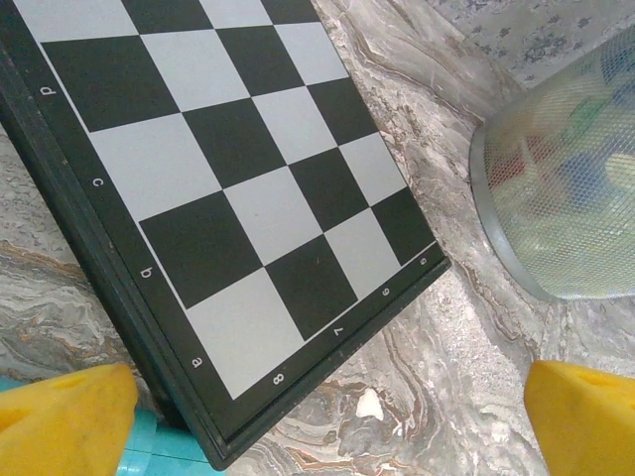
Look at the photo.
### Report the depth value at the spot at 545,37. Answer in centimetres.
48.2 centimetres

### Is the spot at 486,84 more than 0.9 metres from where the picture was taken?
no

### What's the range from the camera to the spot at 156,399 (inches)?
6.8 inches

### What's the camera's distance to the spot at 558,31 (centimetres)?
47.4 centimetres

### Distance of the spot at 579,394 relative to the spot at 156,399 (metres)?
0.163 metres

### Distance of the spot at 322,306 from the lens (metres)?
0.190 metres

